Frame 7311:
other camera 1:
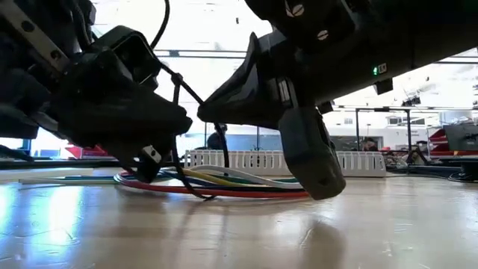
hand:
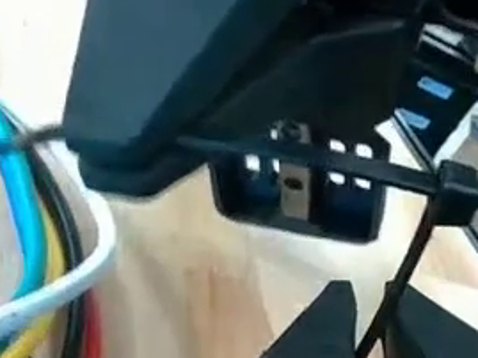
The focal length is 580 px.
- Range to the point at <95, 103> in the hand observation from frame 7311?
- 8.6 cm
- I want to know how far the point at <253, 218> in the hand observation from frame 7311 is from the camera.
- 19.9 cm
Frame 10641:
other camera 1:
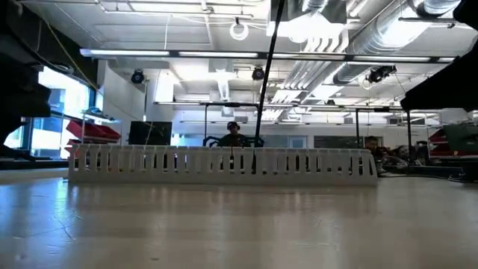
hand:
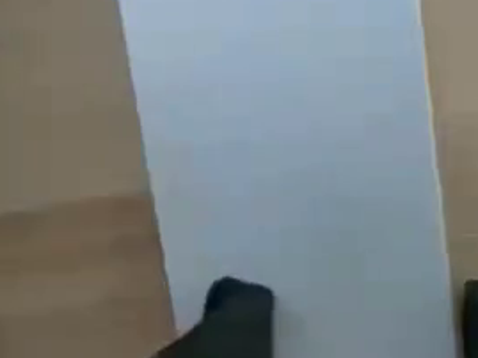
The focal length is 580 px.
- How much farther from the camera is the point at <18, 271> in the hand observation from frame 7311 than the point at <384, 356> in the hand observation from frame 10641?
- 5.5 cm
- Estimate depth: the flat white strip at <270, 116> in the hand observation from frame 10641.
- 10.3 cm
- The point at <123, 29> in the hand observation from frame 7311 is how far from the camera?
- 9.4 cm
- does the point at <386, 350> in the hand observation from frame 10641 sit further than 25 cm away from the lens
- No
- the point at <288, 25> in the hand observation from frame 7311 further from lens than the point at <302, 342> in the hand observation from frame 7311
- Yes
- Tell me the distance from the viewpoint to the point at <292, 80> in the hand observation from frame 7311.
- 12.2 cm
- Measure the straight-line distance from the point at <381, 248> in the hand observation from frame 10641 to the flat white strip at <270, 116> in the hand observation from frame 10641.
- 3.1 cm
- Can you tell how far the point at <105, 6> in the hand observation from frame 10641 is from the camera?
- 11.0 cm
